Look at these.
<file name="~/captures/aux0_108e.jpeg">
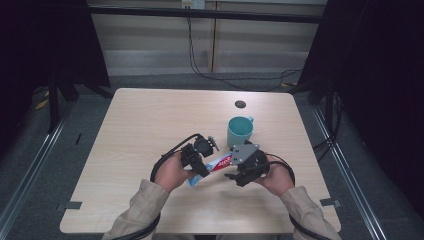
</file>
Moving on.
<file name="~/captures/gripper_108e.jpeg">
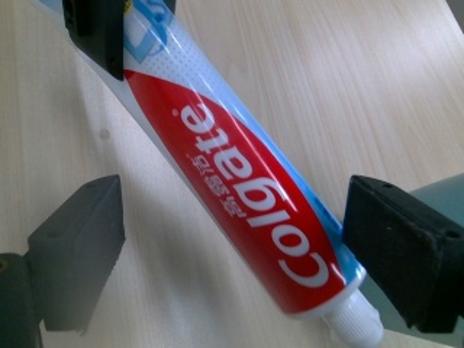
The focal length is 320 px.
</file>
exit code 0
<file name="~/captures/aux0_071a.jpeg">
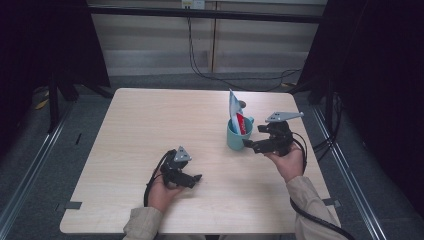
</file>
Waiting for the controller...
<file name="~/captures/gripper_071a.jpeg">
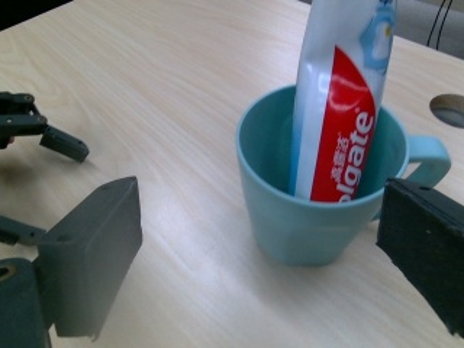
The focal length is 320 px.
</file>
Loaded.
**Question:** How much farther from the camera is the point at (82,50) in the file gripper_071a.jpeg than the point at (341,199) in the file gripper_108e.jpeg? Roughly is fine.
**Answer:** 18 cm

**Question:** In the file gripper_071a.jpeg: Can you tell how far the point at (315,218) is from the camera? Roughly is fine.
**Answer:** 15 cm

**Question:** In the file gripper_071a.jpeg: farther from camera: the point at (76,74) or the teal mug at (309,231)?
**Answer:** The point at (76,74)

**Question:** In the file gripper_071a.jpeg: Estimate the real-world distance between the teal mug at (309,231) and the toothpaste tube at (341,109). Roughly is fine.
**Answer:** 7 cm

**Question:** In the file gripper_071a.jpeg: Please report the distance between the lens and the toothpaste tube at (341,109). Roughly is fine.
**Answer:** 17 cm

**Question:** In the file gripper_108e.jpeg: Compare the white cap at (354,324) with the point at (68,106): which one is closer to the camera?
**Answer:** The white cap at (354,324)

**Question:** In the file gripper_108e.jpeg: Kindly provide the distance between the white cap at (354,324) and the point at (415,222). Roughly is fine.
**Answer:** 4 cm

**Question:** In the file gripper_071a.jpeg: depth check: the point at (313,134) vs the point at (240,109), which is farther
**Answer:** The point at (240,109)

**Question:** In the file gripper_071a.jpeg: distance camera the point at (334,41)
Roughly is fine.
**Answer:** 16 cm

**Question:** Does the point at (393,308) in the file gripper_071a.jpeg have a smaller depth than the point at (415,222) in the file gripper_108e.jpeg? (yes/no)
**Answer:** No

